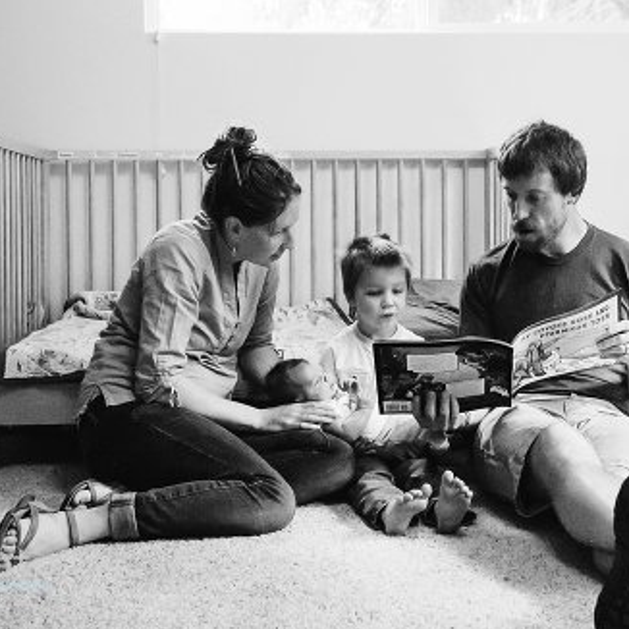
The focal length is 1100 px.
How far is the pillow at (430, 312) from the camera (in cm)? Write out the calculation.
Edge pixels: (430, 279), (430, 339)
True size ~ 15.2 cm
Size in the image = 339 - 279 = 60 px
Distance from the camera = focal length * true size / size in the image = 1100 * 15.2 / 60 = 278.7 cm
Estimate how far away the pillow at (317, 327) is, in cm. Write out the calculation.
Edge pixels: (275, 322), (351, 322)
True size ~ 19.7 cm
Size in the image = 351 - 275 = 76 px
Distance from the camera = focal length * true size / size in the image = 1100 * 19.7 / 76 = 285.1 cm
